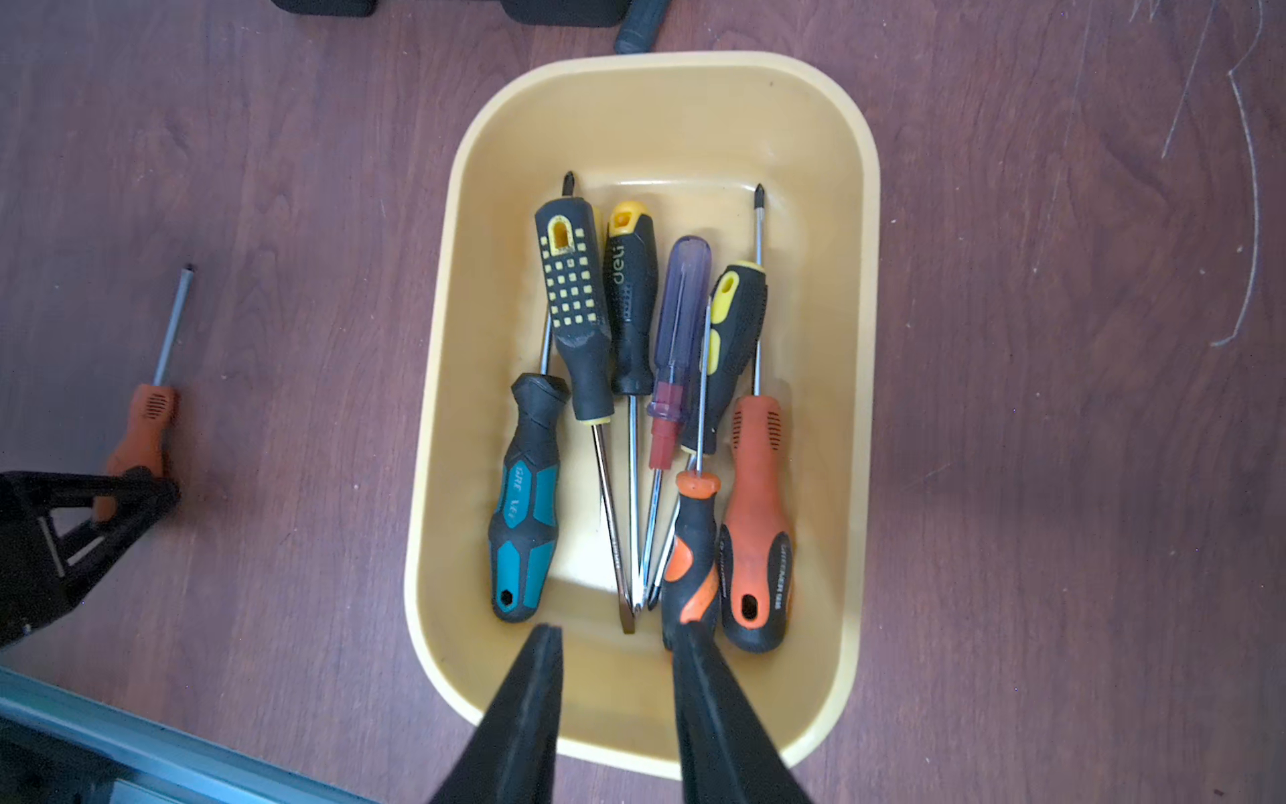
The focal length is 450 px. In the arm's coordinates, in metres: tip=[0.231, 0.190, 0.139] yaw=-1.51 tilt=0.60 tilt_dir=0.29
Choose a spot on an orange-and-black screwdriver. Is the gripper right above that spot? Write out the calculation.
Orange-and-black screwdriver: at (757, 551)
Spot straight below the gripper: (663, 543)
Error right in the image: about 0.039 m
Error up in the image: about 0.003 m
Image right, in the arm's axes = (cos(yaw), sin(yaw)) = (cos(-1.51), sin(-1.51)) = (0.061, -0.998)
Image up, in the arm's axes = (-sin(yaw), cos(yaw)) = (0.998, 0.061)
Move = error right * image right + error up * image up = 0.039 * (0.061, -0.998) + 0.003 * (0.998, 0.061) = (0.005, -0.039) m
Target = tip + move = (0.231, 0.190) + (0.005, -0.039) = (0.236, 0.151) m
Distance to move = sqrt(0.005^2 + (-0.039)^2) = 0.039 m
Lined up (within 0.02 m)? 0.039 >= 0.02, so no
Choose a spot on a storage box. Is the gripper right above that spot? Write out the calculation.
Storage box: at (672, 129)
Spot straight below the gripper: (663, 543)
Error right in the image: about 0.006 m
Error up in the image: about 0.177 m
Image right, in the arm's axes = (cos(yaw), sin(yaw)) = (cos(-1.51), sin(-1.51)) = (0.061, -0.998)
Image up, in the arm's axes = (-sin(yaw), cos(yaw)) = (0.998, 0.061)
Move = error right * image right + error up * image up = 0.006 * (0.061, -0.998) + 0.177 * (0.998, 0.061) = (0.177, 0.005) m
Target = tip + move = (0.231, 0.190) + (0.177, 0.005) = (0.408, 0.195) m
Distance to move = sqrt(0.177^2 + 0.005^2) = 0.177 m
Lined up (within 0.02 m)? 0.177 >= 0.02, so no
